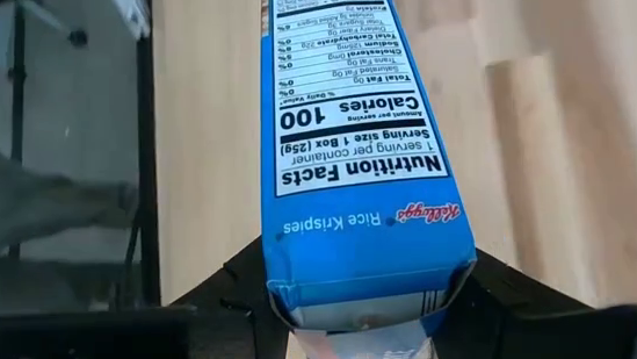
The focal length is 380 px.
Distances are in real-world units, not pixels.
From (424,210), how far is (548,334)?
0.027 metres

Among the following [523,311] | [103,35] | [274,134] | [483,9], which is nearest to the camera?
[523,311]

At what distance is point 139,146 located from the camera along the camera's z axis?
1.286ft

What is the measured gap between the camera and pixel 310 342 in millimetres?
80

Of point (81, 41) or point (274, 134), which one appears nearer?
point (274, 134)

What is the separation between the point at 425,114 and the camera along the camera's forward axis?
8.2cm

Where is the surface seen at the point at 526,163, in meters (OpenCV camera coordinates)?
(0.153, -0.012, 0.274)

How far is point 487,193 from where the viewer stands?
0.921 feet

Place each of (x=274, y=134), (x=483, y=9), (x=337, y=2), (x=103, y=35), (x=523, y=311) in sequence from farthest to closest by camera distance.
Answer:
(x=103, y=35), (x=483, y=9), (x=337, y=2), (x=274, y=134), (x=523, y=311)

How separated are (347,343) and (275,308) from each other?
0.022 meters

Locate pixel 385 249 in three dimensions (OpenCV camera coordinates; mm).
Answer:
(12, 12, 66)

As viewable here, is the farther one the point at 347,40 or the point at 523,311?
the point at 347,40

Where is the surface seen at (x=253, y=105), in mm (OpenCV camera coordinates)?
(-52, -60, 306)

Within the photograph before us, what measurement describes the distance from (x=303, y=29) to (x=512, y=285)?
0.266ft

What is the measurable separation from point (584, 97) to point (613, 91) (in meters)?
0.018

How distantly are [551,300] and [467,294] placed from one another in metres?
0.014

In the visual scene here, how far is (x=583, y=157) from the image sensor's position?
0.858ft

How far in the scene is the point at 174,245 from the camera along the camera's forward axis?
31.8 centimetres

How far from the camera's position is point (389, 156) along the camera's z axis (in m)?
0.076

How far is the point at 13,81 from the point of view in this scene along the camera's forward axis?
1.577 m

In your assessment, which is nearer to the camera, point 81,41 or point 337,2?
point 337,2

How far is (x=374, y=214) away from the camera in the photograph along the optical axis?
2.73 inches
